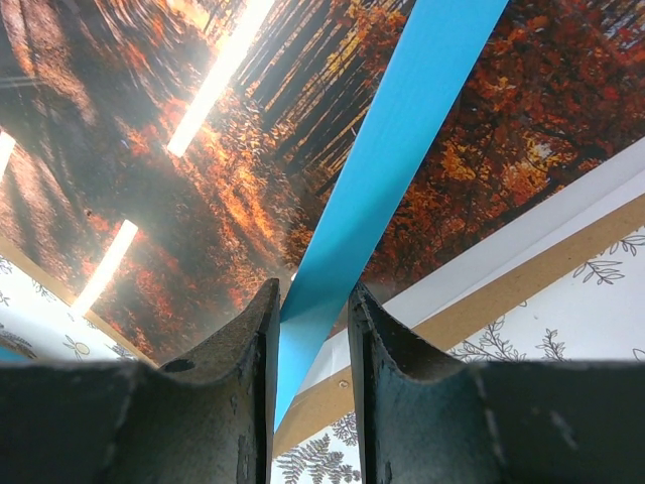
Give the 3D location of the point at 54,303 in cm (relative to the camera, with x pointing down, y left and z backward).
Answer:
(3.1, 13.9, -20.4)

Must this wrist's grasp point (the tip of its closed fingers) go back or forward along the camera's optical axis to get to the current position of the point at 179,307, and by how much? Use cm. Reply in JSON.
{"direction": "forward", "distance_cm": 3.5}

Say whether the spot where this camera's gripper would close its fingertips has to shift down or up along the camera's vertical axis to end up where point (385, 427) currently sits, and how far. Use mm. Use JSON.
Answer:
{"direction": "down", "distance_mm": 17}

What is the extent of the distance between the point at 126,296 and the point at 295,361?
0.091 meters

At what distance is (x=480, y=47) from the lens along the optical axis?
4.09 inches

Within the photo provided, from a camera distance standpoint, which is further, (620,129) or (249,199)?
(249,199)

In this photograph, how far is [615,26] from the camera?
0.108 metres

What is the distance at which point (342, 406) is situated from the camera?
0.631ft

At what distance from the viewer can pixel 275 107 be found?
135mm

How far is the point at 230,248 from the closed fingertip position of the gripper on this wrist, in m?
0.041

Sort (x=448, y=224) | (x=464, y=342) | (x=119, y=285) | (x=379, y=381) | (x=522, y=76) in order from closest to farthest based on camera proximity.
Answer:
(x=379, y=381) → (x=522, y=76) → (x=448, y=224) → (x=464, y=342) → (x=119, y=285)

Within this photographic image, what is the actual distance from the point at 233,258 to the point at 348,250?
0.182 feet

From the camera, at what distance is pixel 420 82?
0.357 ft

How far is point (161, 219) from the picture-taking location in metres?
0.164

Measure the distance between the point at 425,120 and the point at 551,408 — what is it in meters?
0.095

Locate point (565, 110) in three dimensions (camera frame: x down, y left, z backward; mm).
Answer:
(-41, -75, -119)

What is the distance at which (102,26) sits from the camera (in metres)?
0.134

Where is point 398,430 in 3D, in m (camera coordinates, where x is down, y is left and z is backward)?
(0.030, -0.013, -0.063)

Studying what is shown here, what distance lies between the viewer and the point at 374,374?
89 mm

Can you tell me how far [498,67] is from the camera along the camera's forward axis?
11.8cm

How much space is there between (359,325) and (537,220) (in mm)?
74

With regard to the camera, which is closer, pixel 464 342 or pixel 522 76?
pixel 522 76

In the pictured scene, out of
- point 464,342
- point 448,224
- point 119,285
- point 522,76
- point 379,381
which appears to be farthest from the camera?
point 119,285

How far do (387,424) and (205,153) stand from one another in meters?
0.115

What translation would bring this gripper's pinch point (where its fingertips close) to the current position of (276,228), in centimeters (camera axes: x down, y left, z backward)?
(-2.4, 1.5, -0.6)

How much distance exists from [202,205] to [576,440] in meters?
0.147

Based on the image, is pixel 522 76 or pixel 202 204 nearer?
pixel 522 76
